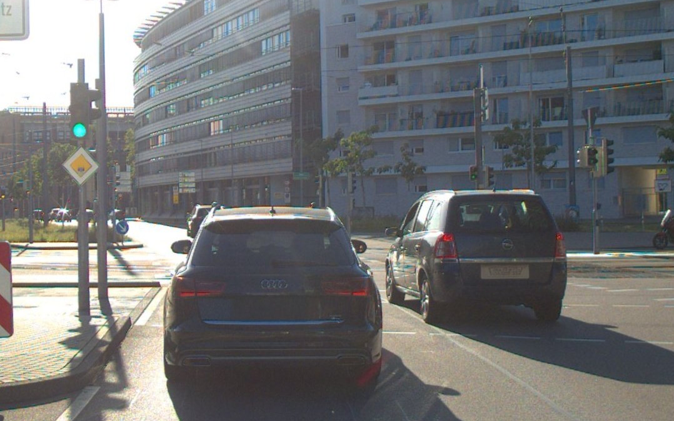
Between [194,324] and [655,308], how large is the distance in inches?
337

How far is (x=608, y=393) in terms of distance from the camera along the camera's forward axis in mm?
8124

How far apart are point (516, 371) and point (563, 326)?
335 cm

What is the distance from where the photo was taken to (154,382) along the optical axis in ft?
27.8

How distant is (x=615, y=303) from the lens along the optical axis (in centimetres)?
1477

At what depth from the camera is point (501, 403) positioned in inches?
303

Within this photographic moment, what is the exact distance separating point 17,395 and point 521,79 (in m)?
74.2

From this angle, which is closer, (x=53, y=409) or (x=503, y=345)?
(x=53, y=409)

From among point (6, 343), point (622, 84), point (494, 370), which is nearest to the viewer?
point (494, 370)

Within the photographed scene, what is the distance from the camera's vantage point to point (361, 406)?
7.48m

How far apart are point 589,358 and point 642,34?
6843cm

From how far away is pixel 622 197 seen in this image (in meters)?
77.2

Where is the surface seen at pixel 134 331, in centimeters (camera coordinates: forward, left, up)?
(1178, 238, -137)

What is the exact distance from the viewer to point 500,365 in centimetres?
938

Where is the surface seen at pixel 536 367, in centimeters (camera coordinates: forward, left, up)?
(932, -181, -137)

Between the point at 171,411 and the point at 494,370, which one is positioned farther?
the point at 494,370

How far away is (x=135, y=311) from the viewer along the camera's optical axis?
14281mm

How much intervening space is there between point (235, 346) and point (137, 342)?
3806 mm

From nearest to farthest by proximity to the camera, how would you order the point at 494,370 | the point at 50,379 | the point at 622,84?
the point at 50,379, the point at 494,370, the point at 622,84

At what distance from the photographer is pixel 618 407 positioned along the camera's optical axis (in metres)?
7.64

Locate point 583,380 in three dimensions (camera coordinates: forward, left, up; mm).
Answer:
(8646, -2073, -1368)

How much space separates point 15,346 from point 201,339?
331 cm

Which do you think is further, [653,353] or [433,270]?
[433,270]
